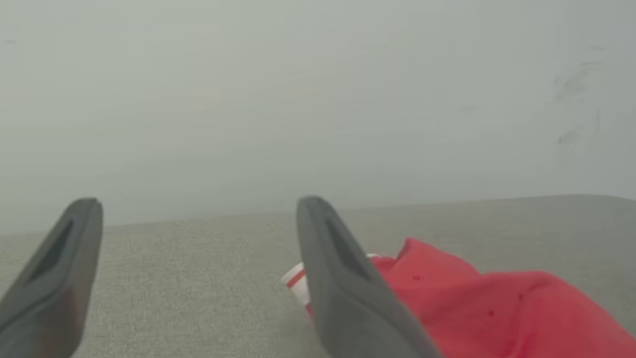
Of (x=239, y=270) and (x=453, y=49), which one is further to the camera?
(x=453, y=49)

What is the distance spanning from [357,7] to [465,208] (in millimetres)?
290

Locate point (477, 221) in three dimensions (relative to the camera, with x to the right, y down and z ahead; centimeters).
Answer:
(16.5, 4.5, 56.9)

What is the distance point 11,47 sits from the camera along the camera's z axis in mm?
521

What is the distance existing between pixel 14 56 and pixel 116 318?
380 mm

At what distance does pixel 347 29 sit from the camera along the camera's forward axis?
678 millimetres

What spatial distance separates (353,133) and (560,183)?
41.3 centimetres

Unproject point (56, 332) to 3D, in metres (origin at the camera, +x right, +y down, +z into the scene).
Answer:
(-0.042, 0.025, 0.074)

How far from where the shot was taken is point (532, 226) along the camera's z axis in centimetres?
57.7

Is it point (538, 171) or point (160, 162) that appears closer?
point (160, 162)

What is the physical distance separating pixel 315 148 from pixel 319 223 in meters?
0.632

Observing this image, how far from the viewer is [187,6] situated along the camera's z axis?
58.5cm

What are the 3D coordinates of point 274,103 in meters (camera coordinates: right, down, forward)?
(-0.060, -0.103, 0.675)

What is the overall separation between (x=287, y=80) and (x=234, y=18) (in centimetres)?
11.0

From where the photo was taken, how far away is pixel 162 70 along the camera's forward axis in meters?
0.600

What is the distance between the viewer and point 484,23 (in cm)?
75.6

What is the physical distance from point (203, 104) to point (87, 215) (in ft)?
1.859

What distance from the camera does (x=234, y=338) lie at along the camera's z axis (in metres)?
0.331

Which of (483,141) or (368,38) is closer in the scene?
(368,38)

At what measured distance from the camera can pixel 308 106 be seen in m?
0.698

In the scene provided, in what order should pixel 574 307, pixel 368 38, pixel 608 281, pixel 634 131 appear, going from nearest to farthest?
1. pixel 574 307
2. pixel 608 281
3. pixel 368 38
4. pixel 634 131

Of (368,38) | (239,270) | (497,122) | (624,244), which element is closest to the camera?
(239,270)

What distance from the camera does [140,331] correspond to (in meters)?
0.321
